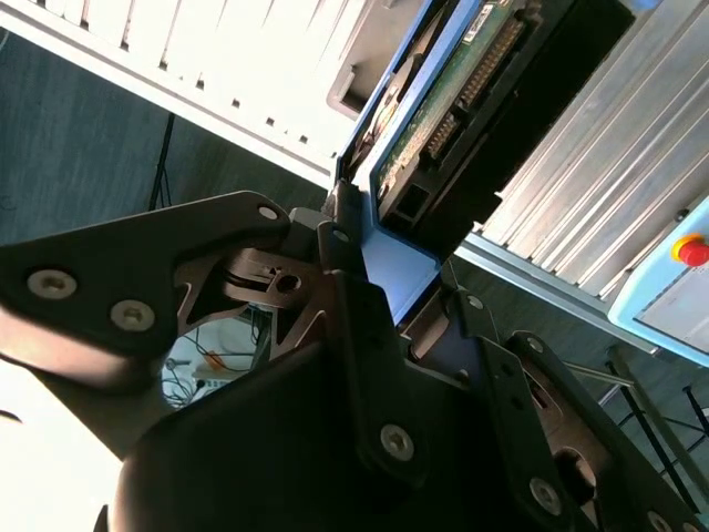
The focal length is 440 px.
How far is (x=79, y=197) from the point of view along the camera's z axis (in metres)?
1.415

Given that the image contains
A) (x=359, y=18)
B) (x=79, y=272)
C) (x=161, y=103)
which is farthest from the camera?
(x=161, y=103)

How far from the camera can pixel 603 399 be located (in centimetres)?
168.9

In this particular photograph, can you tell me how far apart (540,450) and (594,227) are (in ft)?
1.738

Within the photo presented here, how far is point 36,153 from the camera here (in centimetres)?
134.3

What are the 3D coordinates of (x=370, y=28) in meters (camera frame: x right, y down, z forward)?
(0.017, -0.225, 0.417)

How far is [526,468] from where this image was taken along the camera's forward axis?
74 mm

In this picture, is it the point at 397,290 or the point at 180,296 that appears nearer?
the point at 180,296

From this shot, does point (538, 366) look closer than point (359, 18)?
Yes

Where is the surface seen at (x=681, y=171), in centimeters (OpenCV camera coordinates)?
(37.5, -10.5, 49.4)

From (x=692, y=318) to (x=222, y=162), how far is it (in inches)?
47.64

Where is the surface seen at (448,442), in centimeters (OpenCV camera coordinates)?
(1.7, 3.2, 7.9)

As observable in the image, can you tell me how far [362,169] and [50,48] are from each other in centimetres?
44.1

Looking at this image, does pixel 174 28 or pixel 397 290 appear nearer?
pixel 397 290

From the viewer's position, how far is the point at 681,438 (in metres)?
1.747

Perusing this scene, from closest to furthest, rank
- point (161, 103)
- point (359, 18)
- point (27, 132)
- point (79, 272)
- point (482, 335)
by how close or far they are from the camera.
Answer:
point (79, 272) < point (482, 335) < point (359, 18) < point (161, 103) < point (27, 132)

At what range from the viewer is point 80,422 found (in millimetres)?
62

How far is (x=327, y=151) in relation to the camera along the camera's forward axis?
0.489 m

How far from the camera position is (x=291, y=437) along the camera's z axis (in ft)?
0.216

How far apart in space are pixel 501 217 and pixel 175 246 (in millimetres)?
494

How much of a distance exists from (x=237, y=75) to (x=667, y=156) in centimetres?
47.9

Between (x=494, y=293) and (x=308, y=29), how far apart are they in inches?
51.50

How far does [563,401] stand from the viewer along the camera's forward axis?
4.18 inches
